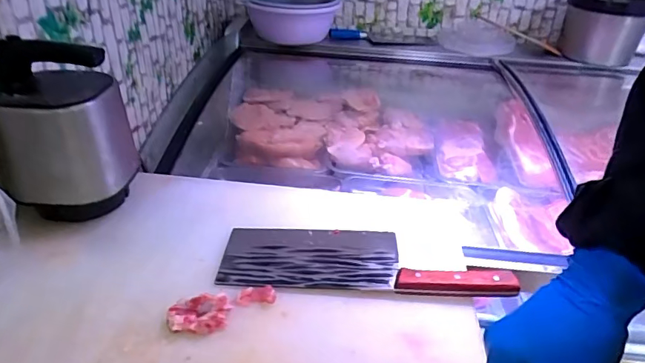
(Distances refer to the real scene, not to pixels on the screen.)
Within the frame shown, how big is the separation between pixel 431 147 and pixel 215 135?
0.615 metres

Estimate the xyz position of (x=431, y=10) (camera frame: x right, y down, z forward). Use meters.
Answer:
(0.344, -0.538, 1.475)

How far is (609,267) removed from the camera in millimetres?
288

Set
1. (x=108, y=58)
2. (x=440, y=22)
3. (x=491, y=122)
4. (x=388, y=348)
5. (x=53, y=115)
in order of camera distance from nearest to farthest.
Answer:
(x=388, y=348)
(x=53, y=115)
(x=108, y=58)
(x=491, y=122)
(x=440, y=22)

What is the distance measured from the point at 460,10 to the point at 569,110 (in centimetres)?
45.1

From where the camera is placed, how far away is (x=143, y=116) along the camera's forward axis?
101.6 centimetres

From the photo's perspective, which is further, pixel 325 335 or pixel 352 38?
pixel 352 38

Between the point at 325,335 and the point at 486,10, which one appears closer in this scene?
the point at 325,335

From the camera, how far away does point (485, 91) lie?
143.8 centimetres

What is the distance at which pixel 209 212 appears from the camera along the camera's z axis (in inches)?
26.01

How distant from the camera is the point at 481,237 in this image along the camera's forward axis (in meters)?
1.006

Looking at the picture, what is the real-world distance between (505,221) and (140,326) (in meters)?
0.840

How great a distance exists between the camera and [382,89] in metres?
1.430

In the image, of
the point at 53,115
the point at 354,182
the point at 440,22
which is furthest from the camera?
the point at 440,22

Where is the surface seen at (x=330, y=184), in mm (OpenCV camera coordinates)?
(19, 8, 1153)

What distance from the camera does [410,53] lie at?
133.0 centimetres

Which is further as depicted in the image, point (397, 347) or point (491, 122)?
point (491, 122)

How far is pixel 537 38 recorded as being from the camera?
1480 millimetres

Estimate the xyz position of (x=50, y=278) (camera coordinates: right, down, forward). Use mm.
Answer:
(-304, 108, 522)

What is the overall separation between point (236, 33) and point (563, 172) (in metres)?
0.896

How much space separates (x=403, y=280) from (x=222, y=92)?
0.941 m

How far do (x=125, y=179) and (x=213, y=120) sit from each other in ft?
2.456

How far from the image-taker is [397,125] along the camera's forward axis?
134.9 cm
